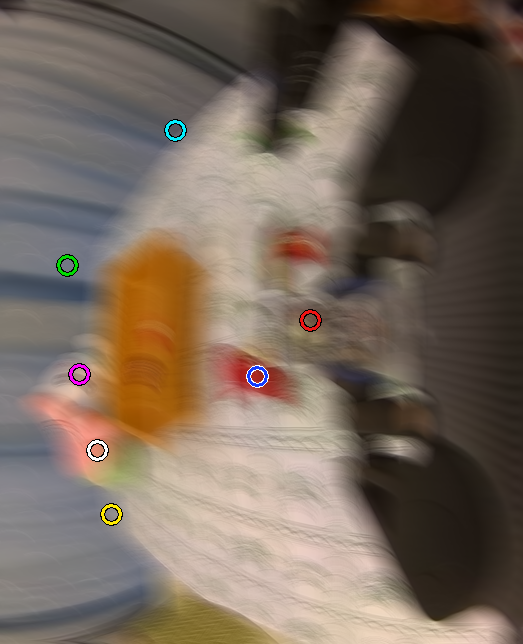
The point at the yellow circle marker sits 801mm from the camera.
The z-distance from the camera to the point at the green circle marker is 750mm.
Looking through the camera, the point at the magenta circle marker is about 513mm away.
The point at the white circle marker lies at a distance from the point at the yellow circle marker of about 586mm.
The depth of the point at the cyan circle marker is 1016mm.
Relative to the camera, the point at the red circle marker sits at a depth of 147mm.
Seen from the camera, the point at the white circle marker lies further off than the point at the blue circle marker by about 196mm.
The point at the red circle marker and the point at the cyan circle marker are 1250mm apart.
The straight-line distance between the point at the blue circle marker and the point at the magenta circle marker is 435mm.
